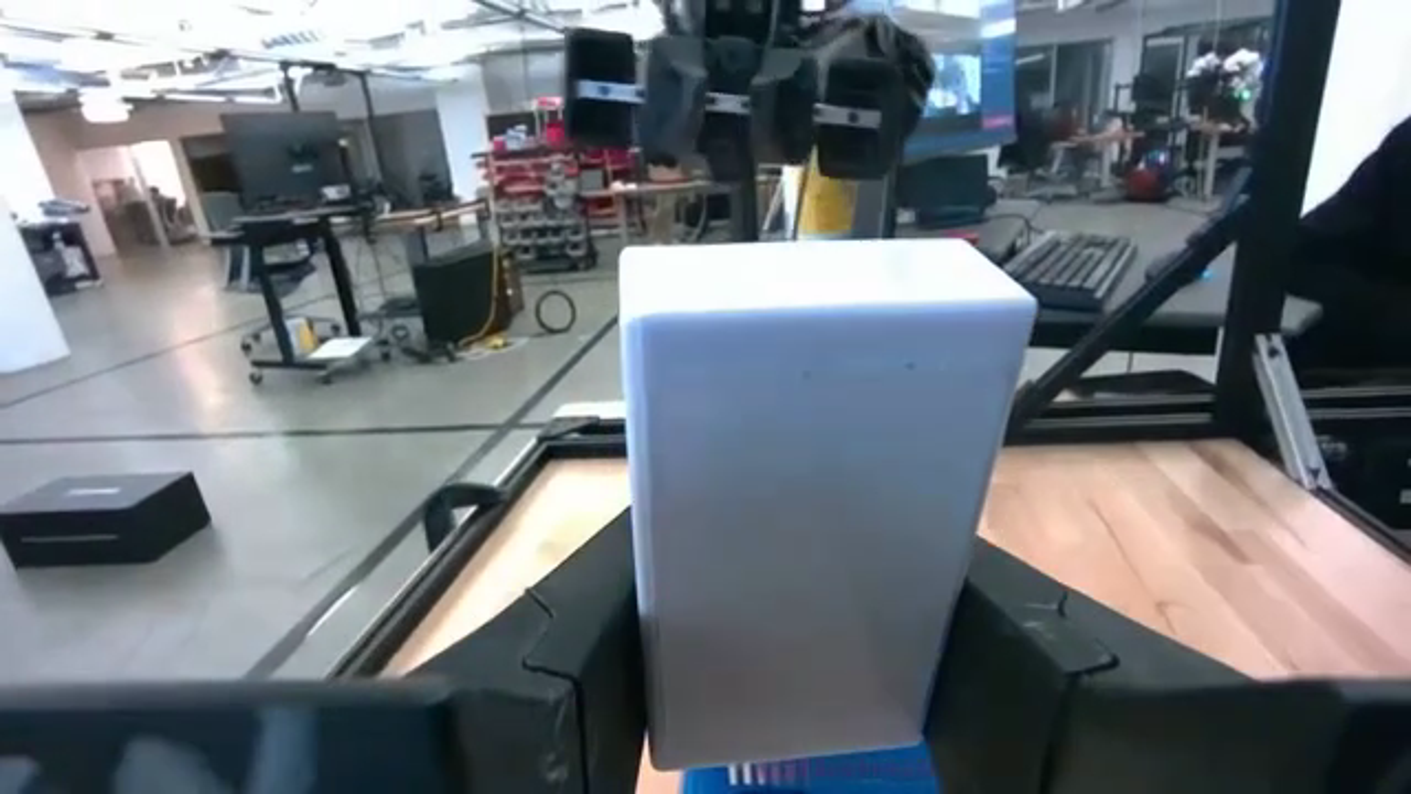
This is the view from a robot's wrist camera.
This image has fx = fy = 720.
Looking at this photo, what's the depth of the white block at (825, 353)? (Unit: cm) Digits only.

6.0

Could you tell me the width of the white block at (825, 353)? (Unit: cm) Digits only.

3.4

